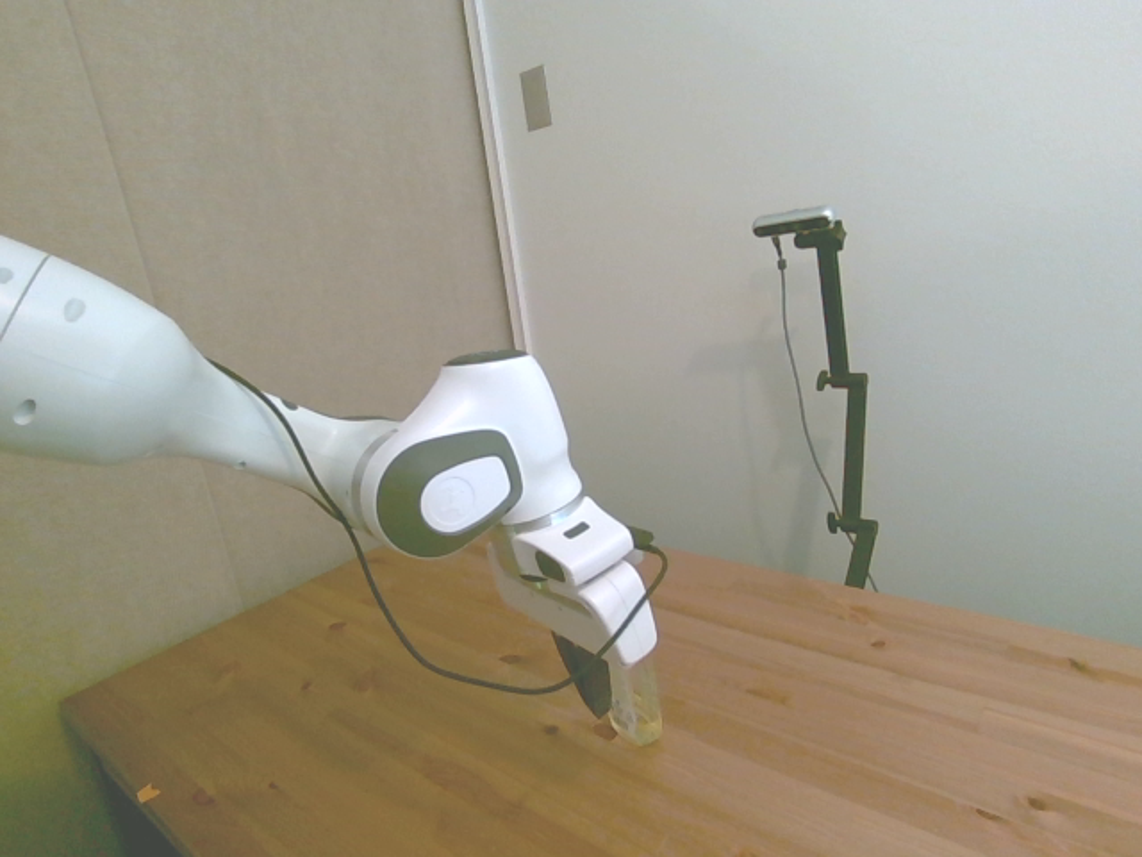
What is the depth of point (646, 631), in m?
0.547
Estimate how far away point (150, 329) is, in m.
0.390
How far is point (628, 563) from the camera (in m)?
0.552
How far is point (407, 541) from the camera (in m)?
0.489
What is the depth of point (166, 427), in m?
0.413
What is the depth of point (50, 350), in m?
0.350
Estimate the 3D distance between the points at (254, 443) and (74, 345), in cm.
17.6
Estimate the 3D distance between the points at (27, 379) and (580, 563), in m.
0.350
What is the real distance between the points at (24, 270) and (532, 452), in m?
0.324
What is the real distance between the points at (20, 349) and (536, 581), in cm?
38.0
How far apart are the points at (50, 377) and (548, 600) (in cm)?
39.3
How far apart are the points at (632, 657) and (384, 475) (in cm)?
23.3
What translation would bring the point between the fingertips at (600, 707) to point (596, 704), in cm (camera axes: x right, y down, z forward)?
-0.4, -1.1, -2.0
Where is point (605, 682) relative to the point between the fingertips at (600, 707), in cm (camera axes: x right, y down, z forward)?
0.4, -3.0, -2.0
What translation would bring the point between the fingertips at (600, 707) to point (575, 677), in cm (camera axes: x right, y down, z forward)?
-2.3, -3.2, -1.0
